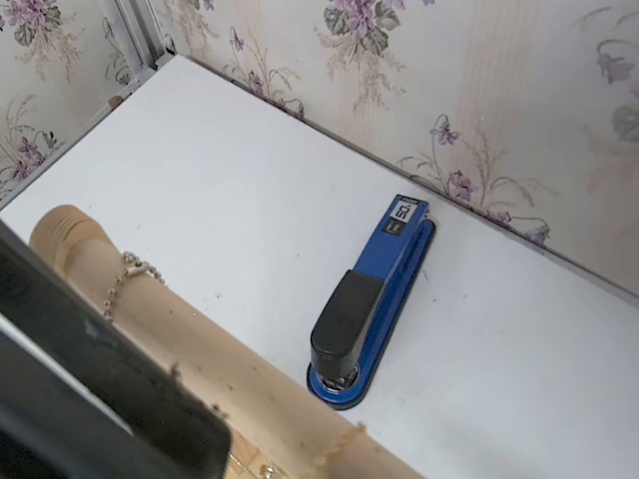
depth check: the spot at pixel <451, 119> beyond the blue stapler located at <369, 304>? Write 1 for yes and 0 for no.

1

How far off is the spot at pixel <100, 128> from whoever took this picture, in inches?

That's 22.9 inches.

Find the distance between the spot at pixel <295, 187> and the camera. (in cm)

The camera is 49.6 centimetres from the spot at pixel <295, 187>.

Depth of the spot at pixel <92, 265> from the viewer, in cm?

Somewhere near 15.9 centimetres.

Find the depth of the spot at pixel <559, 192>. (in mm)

Roughly 423 millimetres from the viewpoint.

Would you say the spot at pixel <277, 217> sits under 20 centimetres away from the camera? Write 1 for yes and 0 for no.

0

